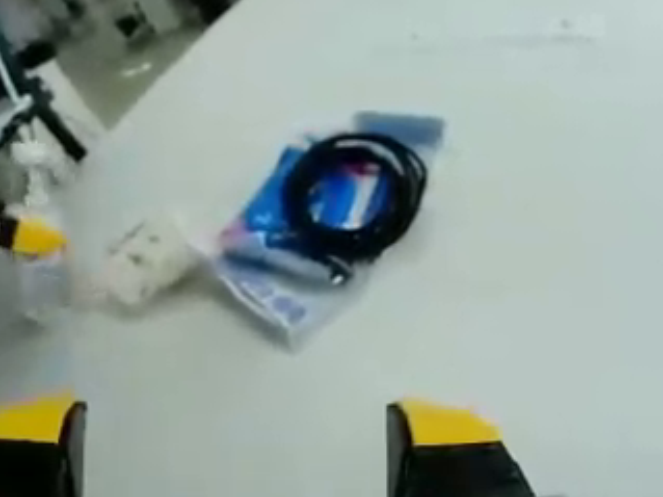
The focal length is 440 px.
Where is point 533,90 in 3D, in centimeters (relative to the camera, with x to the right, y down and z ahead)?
(20.2, -14.0, 37.4)

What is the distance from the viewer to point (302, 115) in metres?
0.478

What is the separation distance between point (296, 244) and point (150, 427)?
168 mm

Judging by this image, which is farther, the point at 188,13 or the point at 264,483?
the point at 188,13

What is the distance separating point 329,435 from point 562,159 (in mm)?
261

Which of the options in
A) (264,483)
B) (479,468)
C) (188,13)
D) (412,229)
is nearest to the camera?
(479,468)

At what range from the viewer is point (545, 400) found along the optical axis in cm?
21.5

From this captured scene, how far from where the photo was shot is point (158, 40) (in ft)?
12.071

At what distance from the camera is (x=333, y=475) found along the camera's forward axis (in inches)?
8.95

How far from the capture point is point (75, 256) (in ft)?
1.475

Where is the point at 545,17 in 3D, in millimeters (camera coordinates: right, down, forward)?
(281, -263, 443)

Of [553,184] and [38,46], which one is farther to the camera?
[38,46]

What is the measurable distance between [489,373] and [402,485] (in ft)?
0.560

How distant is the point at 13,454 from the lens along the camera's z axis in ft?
0.235

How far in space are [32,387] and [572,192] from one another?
489 millimetres

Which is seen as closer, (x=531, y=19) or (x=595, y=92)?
(x=595, y=92)

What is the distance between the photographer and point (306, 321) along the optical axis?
29.0cm

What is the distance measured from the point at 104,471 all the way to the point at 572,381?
308mm

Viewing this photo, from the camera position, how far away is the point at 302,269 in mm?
305

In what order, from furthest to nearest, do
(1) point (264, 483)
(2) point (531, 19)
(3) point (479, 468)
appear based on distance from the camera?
1. (2) point (531, 19)
2. (1) point (264, 483)
3. (3) point (479, 468)

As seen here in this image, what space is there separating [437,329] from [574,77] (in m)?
0.288

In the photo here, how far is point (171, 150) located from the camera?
0.537 meters

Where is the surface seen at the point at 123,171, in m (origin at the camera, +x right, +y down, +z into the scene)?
(-0.283, -0.104, 0.549)
